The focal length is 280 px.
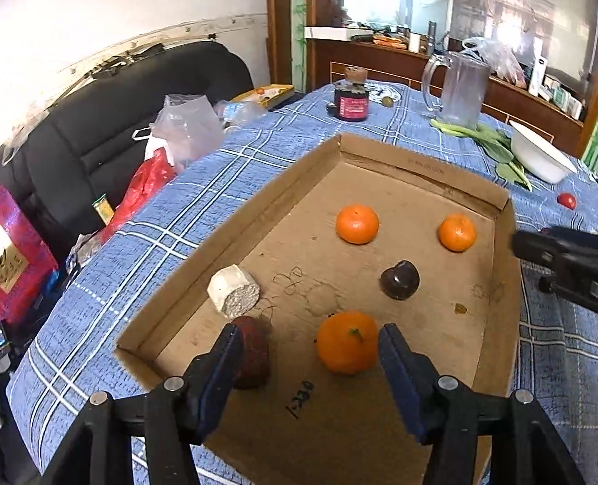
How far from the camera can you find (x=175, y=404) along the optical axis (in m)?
0.063

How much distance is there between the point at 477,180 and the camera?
234mm

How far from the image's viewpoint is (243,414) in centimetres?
13.3

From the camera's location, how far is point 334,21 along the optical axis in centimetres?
93.4

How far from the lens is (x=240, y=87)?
113.8 centimetres

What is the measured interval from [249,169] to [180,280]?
0.586ft

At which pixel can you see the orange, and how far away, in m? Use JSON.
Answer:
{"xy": [347, 347], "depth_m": 0.133}

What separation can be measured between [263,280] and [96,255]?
0.175 meters

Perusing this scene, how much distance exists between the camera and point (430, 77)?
0.366m

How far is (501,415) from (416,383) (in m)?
0.031

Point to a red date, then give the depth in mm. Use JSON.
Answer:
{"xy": [252, 351], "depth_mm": 138}

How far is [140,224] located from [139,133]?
2.623 feet

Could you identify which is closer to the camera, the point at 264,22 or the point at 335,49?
the point at 335,49

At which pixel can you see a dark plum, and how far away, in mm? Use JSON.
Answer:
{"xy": [400, 280], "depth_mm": 172}

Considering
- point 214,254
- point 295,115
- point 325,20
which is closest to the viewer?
point 214,254

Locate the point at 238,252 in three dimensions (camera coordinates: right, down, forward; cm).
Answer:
(-4.7, 0.8, 20.9)

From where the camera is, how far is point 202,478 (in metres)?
0.103

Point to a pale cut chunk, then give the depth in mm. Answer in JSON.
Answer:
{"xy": [234, 293], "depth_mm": 162}

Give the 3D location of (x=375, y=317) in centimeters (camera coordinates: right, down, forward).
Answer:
(5.1, 5.0, 17.4)

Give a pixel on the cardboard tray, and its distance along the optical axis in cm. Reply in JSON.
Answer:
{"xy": [241, 233], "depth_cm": 20.8}

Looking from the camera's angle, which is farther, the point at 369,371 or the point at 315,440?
the point at 369,371

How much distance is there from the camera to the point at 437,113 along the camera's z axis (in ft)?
1.413
